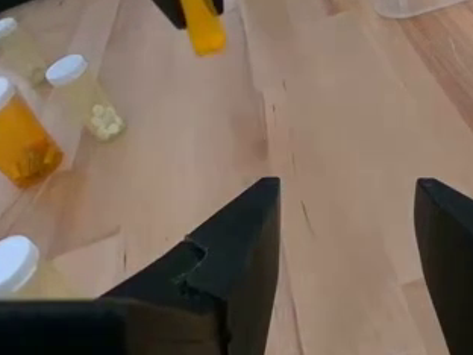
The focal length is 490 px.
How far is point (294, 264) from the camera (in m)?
0.229
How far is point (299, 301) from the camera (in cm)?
21.4
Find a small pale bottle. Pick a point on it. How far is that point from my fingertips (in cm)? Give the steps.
Where the fingertips would meet: pixel (355, 195), depth: about 10.9 cm
Small pale bottle: pixel (70, 76), depth: about 32.0 cm
Forward = object depth - fingertip depth = 32.0 - 10.9 = 21.1 cm
Right of the fingertips: about -16.5 cm
Down from the fingertips: about -4.2 cm
Distance = sqrt(forward^2 + right^2 + down^2) = sqrt(21.1^2 + (-16.5)^2 + (-4.2)^2) = 27.1 cm
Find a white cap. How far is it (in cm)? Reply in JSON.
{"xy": [2, 270], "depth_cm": 19.3}
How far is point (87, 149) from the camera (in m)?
0.355
